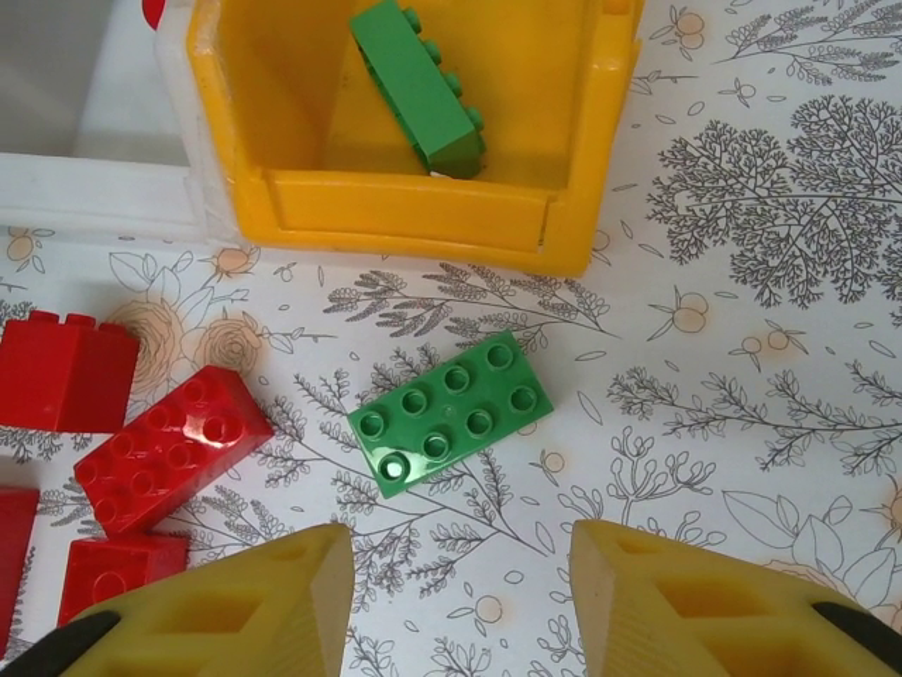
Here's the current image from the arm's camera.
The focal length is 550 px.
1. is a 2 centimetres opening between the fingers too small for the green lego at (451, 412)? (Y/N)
Y
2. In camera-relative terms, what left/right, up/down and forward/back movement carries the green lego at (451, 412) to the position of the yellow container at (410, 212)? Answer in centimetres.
left by 1.3 centimetres, up by 6.5 centimetres, back by 0.6 centimetres
